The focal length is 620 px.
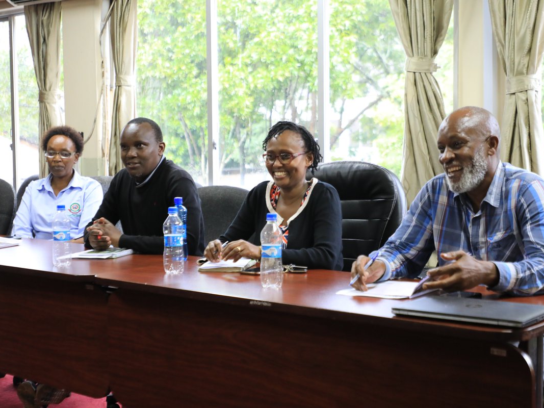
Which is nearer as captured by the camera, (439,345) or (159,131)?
(439,345)

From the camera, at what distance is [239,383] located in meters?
1.95

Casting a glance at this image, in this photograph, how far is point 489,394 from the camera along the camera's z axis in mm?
1477

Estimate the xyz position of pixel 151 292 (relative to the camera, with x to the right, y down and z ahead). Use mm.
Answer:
(-423, 313, 2178)

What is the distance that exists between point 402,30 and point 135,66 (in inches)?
103

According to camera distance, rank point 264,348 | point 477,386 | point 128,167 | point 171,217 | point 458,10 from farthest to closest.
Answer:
point 458,10 → point 128,167 → point 171,217 → point 264,348 → point 477,386

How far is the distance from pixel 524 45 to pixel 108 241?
257 cm

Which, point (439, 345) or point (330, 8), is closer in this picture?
point (439, 345)

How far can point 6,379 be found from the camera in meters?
3.43

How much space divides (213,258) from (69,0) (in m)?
4.42

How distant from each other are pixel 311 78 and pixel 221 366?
3.21 meters

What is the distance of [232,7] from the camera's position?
518 centimetres

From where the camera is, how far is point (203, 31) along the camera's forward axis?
17.5 ft

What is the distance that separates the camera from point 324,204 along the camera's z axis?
2.58 meters

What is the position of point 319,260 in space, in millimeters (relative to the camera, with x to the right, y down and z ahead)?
(187, 220, 2416)

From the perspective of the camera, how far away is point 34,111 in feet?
21.5

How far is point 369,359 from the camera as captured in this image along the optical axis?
5.53 ft

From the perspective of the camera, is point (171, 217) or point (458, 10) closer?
point (171, 217)

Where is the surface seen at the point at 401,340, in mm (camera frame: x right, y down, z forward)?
(341, 359, 1625)

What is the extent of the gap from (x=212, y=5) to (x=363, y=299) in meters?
4.02

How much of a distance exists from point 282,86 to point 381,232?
2.46 meters

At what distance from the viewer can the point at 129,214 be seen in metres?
3.27

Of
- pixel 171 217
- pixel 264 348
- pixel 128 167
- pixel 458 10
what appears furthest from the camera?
pixel 458 10
